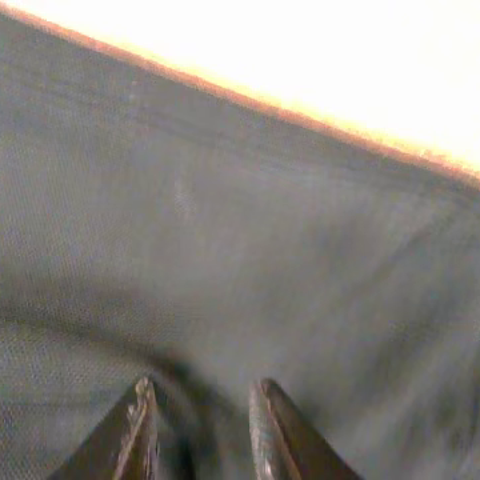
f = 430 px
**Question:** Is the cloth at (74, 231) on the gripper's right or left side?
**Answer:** Confirmed: left.

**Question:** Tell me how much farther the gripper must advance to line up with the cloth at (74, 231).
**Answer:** Around 3.9 cm forward.

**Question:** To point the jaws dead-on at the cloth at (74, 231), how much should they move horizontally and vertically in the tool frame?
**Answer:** Move the gripper 3.9 cm left and 2.3 cm up.

